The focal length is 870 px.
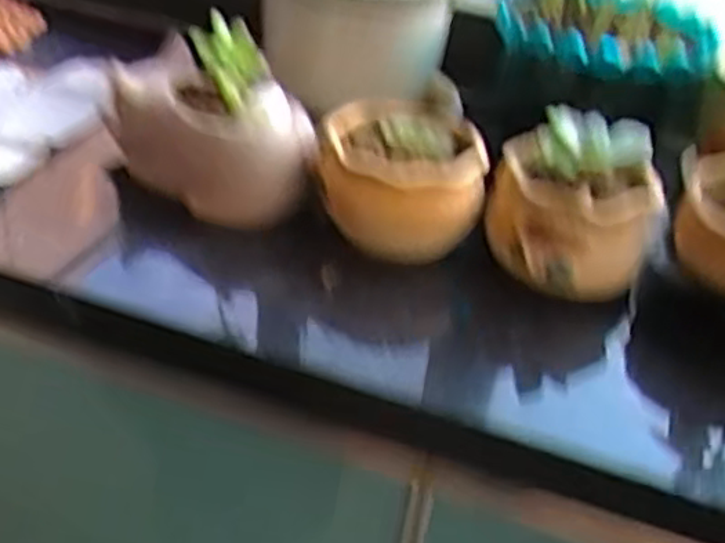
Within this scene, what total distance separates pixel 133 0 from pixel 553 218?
18.67 inches

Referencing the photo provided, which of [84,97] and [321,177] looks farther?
[84,97]

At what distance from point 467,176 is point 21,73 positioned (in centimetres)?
39.1

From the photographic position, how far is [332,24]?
0.566 metres

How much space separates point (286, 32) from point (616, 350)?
11.93 inches

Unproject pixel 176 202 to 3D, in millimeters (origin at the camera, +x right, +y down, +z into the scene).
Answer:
(-118, -44, 549)

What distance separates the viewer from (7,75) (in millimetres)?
680

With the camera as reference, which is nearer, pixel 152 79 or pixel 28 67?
pixel 152 79

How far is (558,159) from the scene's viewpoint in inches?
19.76

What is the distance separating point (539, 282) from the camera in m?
0.509

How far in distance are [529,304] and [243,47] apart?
230 mm

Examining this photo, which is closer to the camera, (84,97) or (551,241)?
(551,241)

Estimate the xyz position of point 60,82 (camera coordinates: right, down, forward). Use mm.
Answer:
(-239, -149, 681)

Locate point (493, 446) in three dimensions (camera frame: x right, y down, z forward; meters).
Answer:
(0.064, 0.086, 0.431)

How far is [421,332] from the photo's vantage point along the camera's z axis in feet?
1.830

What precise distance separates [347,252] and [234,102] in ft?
0.374

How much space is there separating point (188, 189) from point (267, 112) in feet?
0.225

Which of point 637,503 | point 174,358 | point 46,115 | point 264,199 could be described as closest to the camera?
point 637,503

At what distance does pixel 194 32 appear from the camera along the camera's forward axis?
486mm

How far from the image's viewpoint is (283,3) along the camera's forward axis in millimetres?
574

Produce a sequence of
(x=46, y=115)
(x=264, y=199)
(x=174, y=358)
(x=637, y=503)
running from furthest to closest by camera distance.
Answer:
(x=46, y=115) → (x=264, y=199) → (x=174, y=358) → (x=637, y=503)

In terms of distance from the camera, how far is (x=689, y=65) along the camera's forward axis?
1.795 feet

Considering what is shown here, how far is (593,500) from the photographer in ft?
1.415
